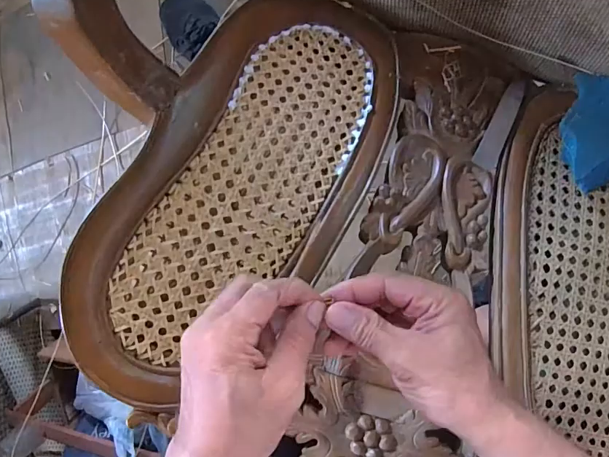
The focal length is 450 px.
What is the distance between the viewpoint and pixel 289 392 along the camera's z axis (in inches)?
9.98

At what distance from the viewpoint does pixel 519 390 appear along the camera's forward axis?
0.36 metres

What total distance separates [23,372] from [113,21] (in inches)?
42.65

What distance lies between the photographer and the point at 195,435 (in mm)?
237

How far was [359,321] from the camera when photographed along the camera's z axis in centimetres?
28.6

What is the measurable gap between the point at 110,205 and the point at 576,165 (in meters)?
0.41

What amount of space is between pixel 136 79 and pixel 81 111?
58.0 centimetres

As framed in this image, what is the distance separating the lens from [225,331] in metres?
0.24

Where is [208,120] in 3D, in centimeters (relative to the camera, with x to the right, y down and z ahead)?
(-8.5, -10.0, 39.1)

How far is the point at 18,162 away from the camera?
86.3 centimetres

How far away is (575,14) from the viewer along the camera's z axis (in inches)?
12.86

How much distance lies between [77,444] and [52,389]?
209mm

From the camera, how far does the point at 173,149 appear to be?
37.4 centimetres

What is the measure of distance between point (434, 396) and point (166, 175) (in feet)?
0.90

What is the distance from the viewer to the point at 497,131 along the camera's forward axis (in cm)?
43.4

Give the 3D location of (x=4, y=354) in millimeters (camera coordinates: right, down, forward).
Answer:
(-823, 293, 985)

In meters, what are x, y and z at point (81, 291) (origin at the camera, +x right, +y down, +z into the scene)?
(-0.184, 0.045, 0.336)

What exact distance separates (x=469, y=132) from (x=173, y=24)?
524 millimetres
